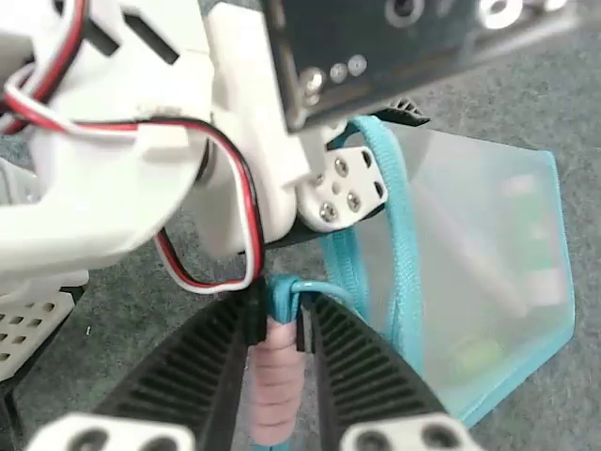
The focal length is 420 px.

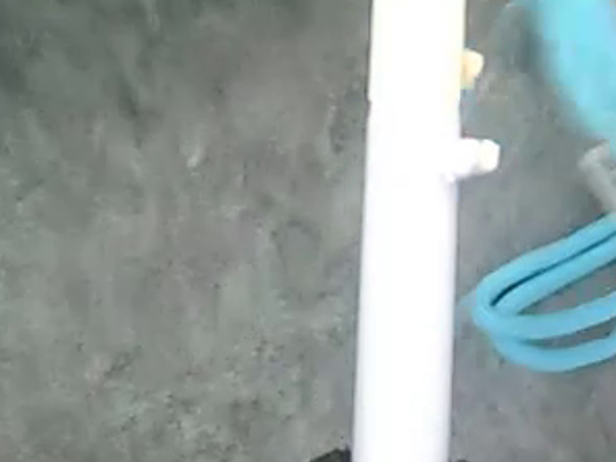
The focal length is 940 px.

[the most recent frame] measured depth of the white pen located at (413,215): 5 inches
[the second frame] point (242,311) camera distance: 9 inches
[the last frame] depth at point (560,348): 9 inches
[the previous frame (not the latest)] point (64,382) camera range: 9 inches
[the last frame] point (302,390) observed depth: 9 inches
